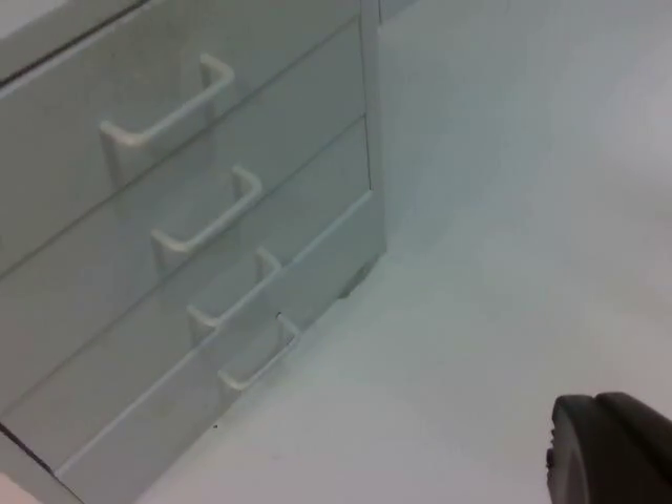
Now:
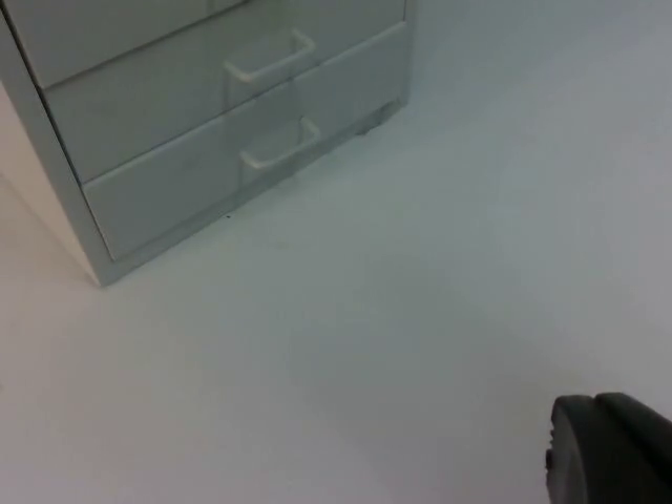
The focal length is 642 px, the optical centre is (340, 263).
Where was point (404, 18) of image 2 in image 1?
[371, 189]
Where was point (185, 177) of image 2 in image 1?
[164, 417]
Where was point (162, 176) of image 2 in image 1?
[139, 428]
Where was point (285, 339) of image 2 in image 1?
out of view
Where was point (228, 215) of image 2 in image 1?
[216, 425]
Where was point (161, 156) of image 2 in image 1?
[134, 413]
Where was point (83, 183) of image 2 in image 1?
[55, 469]
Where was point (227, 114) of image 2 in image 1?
[199, 348]
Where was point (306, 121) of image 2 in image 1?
[283, 316]
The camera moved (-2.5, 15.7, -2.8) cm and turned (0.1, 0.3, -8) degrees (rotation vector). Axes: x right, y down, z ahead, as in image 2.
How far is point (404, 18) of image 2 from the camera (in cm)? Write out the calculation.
In image 1: (371, 189)
Lens distortion: small
With the camera's turn undone = (371, 189) rotated by (-0.1, -0.3, 8) degrees = (378, 195)
Disparity in y = 195 − 18 = 177 px
Pixels from centre = 195 − 263 = -68 px
Depth = (focal length × move down − pixels from centre × move ahead) / disparity = (642 × 15.7 − (-68) × (-2.8)) / 177 = (10079.4 − 190.4) / 177 = 9889 / 177 = 55.9 cm
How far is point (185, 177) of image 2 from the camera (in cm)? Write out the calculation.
In image 1: (164, 417)
Lens distortion: small
With the camera's turn undone = (164, 417) rotated by (-0.1, -0.3, 8) degrees = (140, 392)
Disparity in y = 392 − 177 = 215 px
Pixels from centre = 392 − 263 = 129 px
Depth = (focal length × move down − pixels from centre × move ahead) / disparity = (642 × 15.7 − 129 × (-2.8)) / 215 = (10079.4 − (-361.2)) / 215 = 10440.6 / 215 = 48.6 cm
